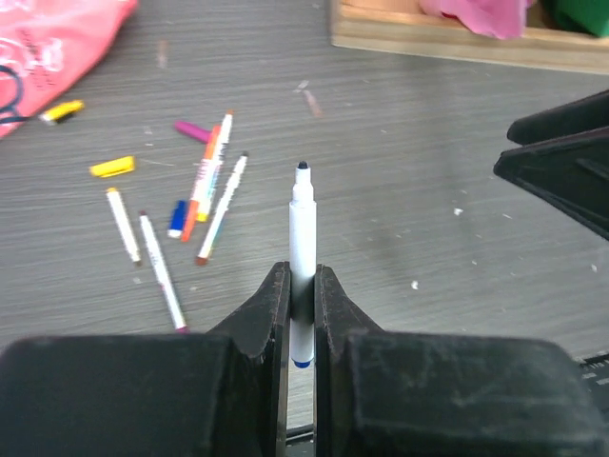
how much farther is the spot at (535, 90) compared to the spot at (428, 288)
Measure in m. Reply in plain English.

Looks like 0.084 m.

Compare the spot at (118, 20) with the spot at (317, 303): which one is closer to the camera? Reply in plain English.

That would be the spot at (317, 303).

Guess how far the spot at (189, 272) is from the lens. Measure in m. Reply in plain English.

It's about 0.384 m away.

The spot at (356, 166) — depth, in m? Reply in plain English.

Approximately 0.438 m.

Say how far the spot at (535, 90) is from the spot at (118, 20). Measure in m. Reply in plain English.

Roughly 0.521 m.

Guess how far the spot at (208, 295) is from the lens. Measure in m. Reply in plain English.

Depth: 0.381 m.

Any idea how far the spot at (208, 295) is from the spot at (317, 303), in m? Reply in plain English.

That's roughly 0.298 m.

